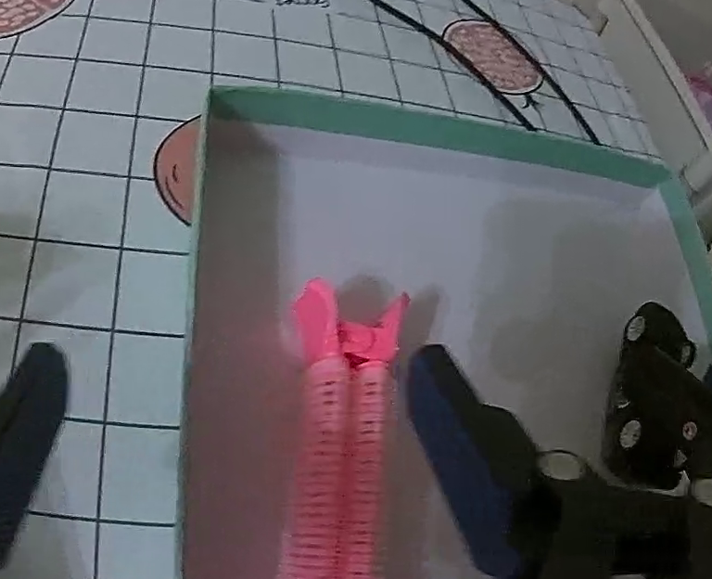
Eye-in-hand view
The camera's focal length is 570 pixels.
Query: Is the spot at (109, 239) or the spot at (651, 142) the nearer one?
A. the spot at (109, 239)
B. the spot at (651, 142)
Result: A.
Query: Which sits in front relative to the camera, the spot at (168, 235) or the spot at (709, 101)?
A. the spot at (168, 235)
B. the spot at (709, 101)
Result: A.
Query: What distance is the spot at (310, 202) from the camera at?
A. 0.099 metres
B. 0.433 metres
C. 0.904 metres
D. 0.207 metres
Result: D.
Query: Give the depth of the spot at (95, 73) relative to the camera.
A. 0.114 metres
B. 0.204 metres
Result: B.
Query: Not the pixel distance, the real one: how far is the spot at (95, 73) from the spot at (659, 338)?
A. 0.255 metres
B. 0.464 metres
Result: A.
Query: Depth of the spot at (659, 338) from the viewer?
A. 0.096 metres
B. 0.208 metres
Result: B.
